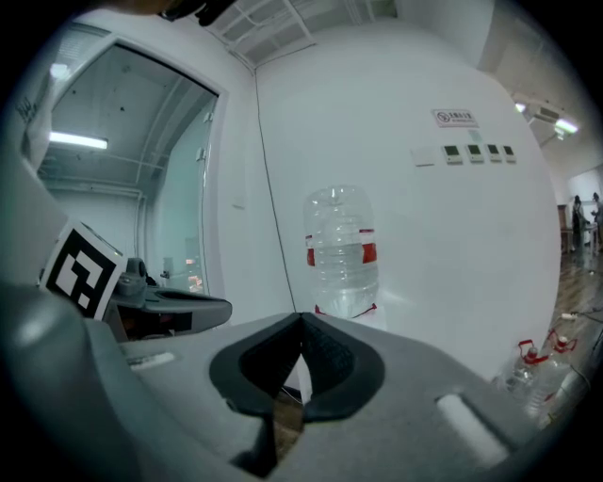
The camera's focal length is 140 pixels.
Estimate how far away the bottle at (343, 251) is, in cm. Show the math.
Actual span ≈ 21.9 cm
Edges: (308, 254), (375, 249)
Span in the image = √((375 − 308)² + (254 − 249)²) = 67 px
Depth = focal length × actual span ÷ span in the image = 140 × 21.9 ÷ 67 = 45.8 cm
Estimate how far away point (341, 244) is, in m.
0.41
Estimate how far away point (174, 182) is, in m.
0.91
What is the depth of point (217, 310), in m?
0.12
